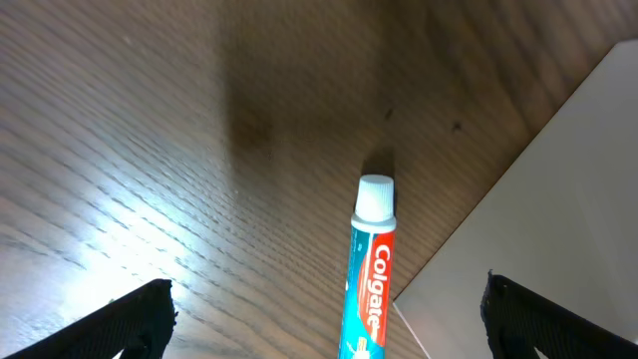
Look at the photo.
[INFO] pixel (499, 24) camera range: 15.7 centimeters
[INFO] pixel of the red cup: not in the image
[INFO] tube pixel: (371, 269)
[INFO] pixel (611, 27) ↔ pixel (428, 47) distance: 10.5 centimeters
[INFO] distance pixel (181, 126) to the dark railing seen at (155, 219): not visible
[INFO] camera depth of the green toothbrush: green toothbrush not found
